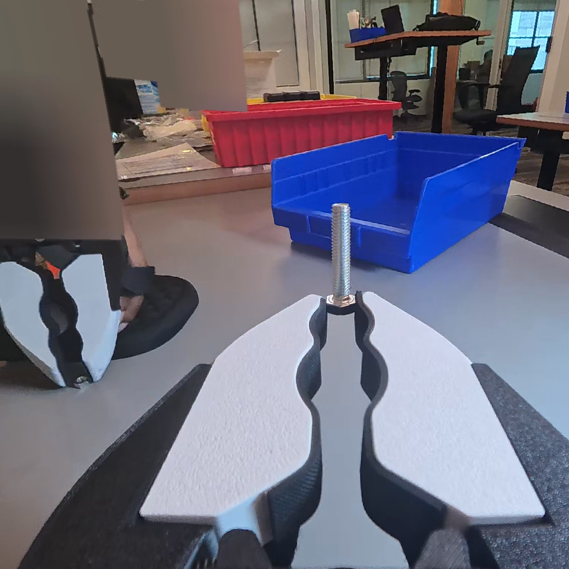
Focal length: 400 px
**Taking depth into account, what's the distance between pixel (367, 377) and pixel (314, 204) (centimetres)? Digits only.**
49.0

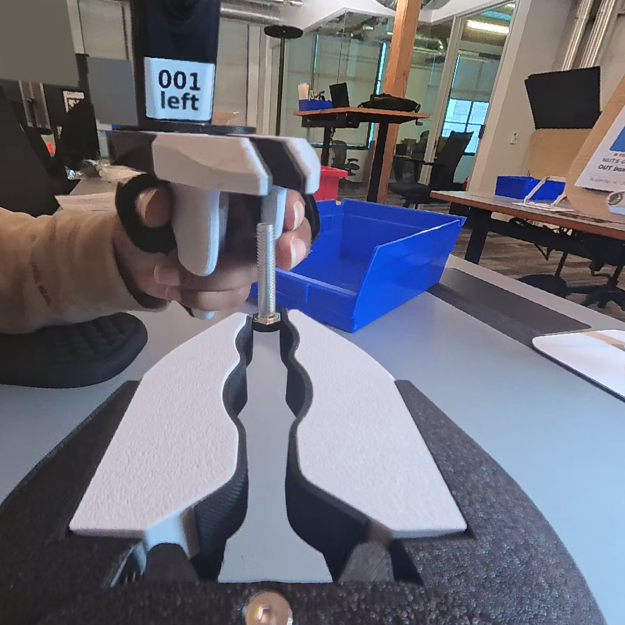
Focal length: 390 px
**Taking depth into account, what's the distance between pixel (74, 529) and pixel (2, 253) (centimetres)? Digits only.**
30.1

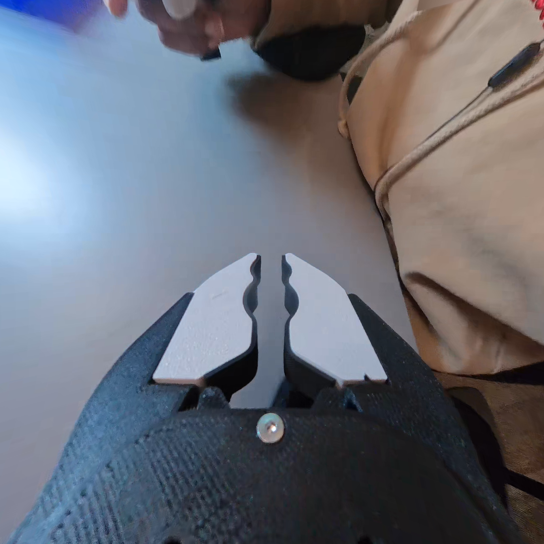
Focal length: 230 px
**Taking depth into account, what's the distance between pixel (31, 431) and pixel (414, 321) (centimetres)? Digits only.**
31.6

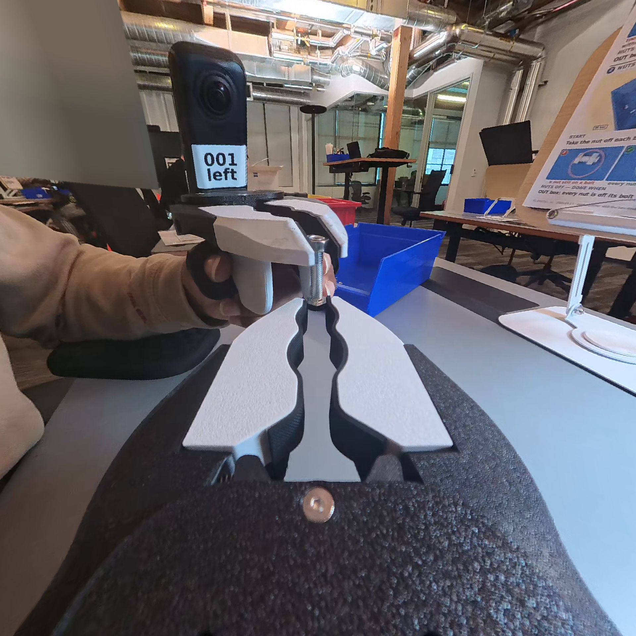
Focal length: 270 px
**Taking depth into account, what's the distance between pixel (156, 301) and pixel (562, 80) (centimetres)? Digits only.**
582.1

